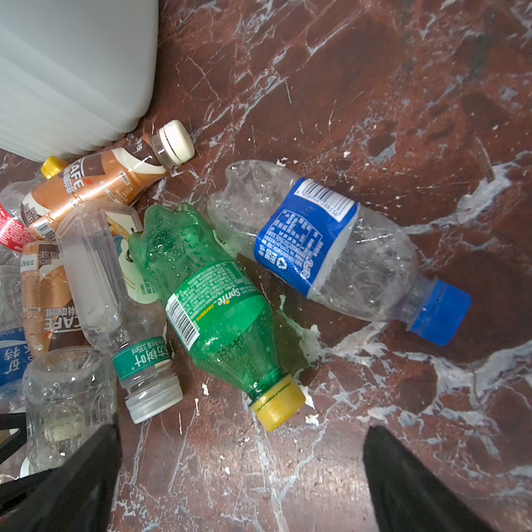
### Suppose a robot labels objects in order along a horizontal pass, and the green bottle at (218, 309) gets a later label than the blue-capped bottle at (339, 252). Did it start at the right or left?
right

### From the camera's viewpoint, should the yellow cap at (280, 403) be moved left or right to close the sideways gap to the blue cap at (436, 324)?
right

